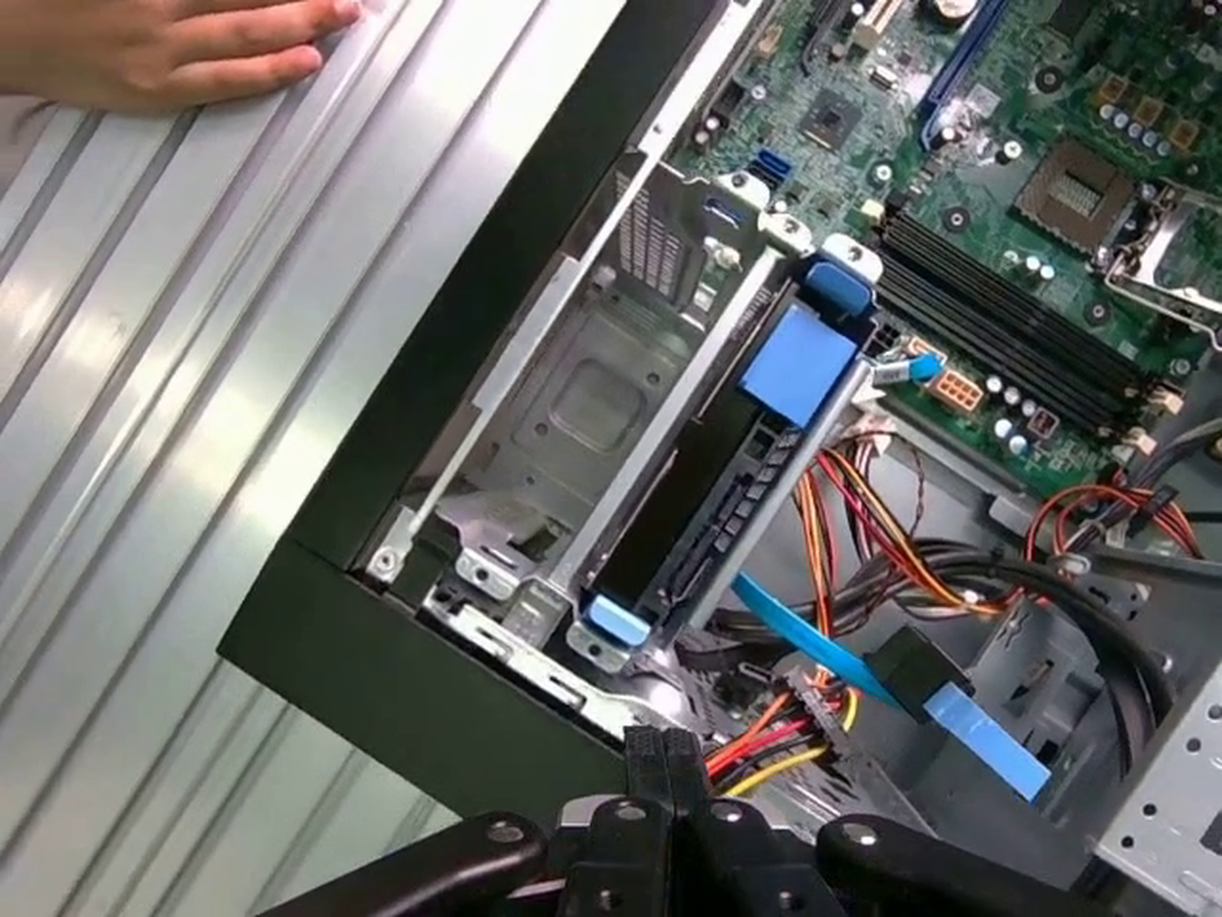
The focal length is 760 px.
Prompt: In which direction, right or left, would the motherboard at (x=1012, y=144) travel across the frame if it were taken away from the middle?
Response: Right.

Prompt: If the blue block at (x=795, y=371) were dragged vertically to the bottom of the photo, would the bottom-left quarter contain it?
Response: No.

